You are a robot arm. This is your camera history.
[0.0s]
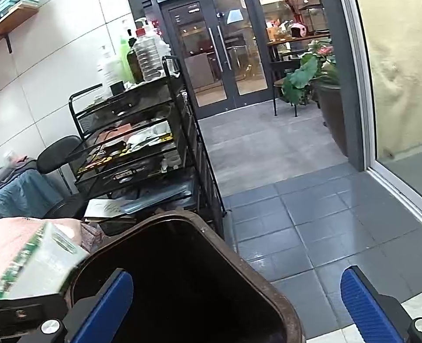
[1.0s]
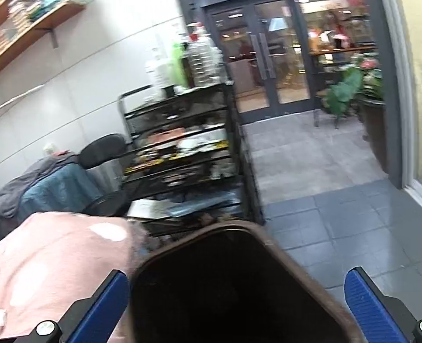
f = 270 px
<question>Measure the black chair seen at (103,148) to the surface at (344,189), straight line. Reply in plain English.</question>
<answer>I get 4.7 ft.</answer>
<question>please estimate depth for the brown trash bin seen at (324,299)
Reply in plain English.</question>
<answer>0.7 ft or so.</answer>
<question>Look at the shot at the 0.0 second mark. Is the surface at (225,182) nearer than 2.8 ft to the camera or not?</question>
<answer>No</answer>
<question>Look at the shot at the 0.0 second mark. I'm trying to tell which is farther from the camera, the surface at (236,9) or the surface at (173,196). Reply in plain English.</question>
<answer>The surface at (236,9) is the more distant one.</answer>
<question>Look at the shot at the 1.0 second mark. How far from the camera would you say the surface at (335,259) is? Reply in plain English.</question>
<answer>Its depth is about 3.5 ft.</answer>
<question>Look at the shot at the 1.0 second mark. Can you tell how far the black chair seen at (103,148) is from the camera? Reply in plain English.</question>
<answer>I'd estimate 4.3 ft.</answer>
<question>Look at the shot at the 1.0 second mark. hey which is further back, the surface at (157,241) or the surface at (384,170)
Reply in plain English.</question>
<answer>The surface at (384,170), it's more distant.</answer>
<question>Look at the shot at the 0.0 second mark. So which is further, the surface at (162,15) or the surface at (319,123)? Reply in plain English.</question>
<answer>I think the surface at (162,15).</answer>
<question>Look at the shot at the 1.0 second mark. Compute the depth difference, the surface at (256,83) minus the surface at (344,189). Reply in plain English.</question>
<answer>Around 8.4 ft deeper.</answer>
